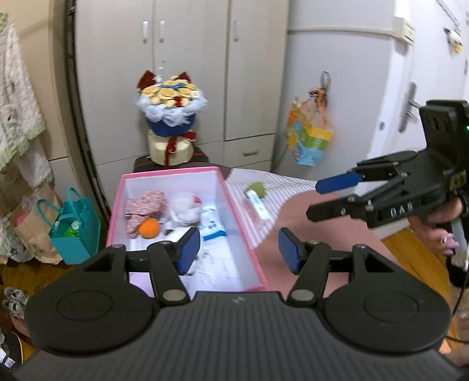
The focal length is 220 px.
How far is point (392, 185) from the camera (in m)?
0.15
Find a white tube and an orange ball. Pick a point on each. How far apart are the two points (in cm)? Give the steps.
White tube: pixel (259, 205), depth ~ 47.0 cm
Orange ball: pixel (149, 228), depth ~ 39.4 cm
Difference across the image ~ 22.3 cm
Depth difference = 47.0 - 39.4 = 7.6 cm
Straight-line distance = sqrt(difference across the image**2 + depth difference**2) = sqrt(22.3**2 + 7.6**2) = 23.6 cm
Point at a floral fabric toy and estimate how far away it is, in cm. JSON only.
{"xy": [144, 204], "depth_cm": 40.0}
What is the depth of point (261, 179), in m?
0.67
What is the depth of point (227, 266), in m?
0.38
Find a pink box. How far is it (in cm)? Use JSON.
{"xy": [240, 233], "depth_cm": 33.1}
